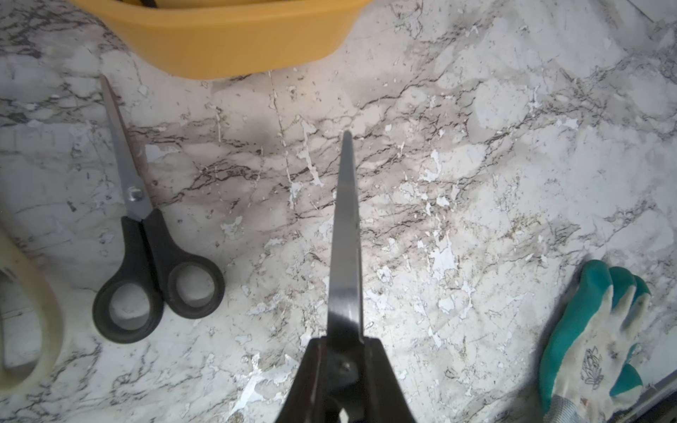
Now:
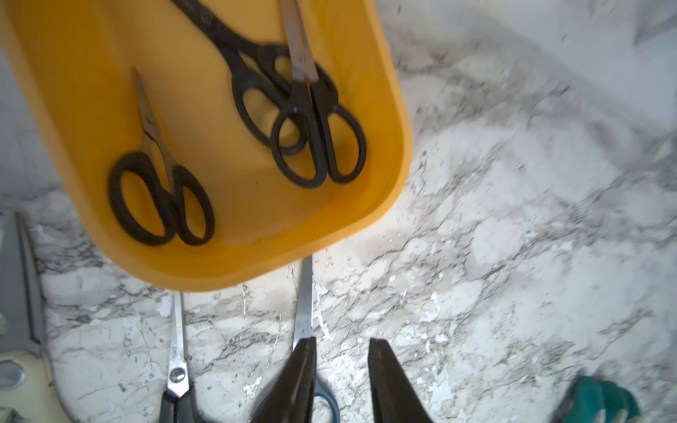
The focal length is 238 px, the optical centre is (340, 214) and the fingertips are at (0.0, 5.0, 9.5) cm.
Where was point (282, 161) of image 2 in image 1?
out of view
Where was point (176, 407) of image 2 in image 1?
[144, 232]
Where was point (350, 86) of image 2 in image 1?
out of view
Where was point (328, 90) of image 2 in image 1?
out of view
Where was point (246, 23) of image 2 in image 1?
out of view
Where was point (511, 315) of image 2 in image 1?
[515, 188]
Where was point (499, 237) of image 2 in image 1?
[502, 101]
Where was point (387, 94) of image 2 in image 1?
out of view
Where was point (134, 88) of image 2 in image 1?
out of view
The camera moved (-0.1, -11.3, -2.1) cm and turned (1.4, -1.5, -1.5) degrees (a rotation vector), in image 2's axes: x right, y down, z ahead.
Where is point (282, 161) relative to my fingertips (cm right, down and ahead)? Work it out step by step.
In image 1: out of view, so can't triangulate
Depth: about 16.0 cm
Right of the camera: about -3.9 cm
Down from the camera: about -3.3 cm
Offset = (right, down, depth) - fingertips = (-3.9, -3.3, 16.0) - (0.0, 5.0, 9.5) = (-3.9, -8.3, 6.5) cm
Between the fingers? no
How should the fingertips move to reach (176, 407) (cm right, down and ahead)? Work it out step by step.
In image 1: (144, 232)
Lens distortion: small
Without the rotation = (144, 232) rotated by (-1.4, 1.5, 1.5) degrees = (153, 232)
Shift in y = 232 - 407 = -175 px
Pixels from centre = 232 - 214 = 18 px
Depth = (focal length * move down - pixels from centre * move ahead) / shift = (238 * (-11.3) - 18 * (-2.1)) / (-175) = (-2689.4 - (-37.8)) / (-175) = -2651.6 / (-175) = 15.2 cm
Right of the camera: about -10.6 cm
Down from the camera: about 11.6 cm
Offset = (right, down, depth) - fingertips = (-10.6, 11.6, 15.2) - (0.0, 5.0, 9.5) = (-10.6, 6.6, 5.7) cm
Between the fingers? no
